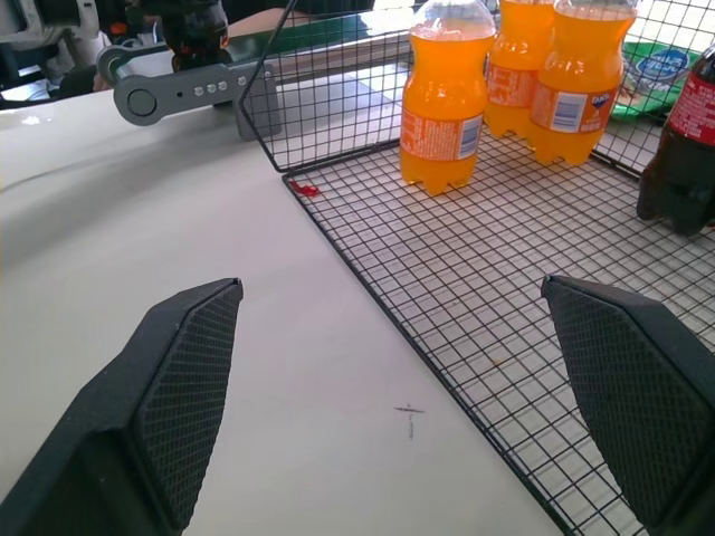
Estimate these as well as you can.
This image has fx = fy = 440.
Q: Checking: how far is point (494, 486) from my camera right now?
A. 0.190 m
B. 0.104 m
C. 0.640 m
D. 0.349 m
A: A. 0.190 m
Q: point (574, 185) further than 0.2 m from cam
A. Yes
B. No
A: A. Yes
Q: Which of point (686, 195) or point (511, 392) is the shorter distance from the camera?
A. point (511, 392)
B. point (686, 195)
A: A. point (511, 392)
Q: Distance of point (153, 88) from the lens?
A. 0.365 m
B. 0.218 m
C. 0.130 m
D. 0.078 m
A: A. 0.365 m
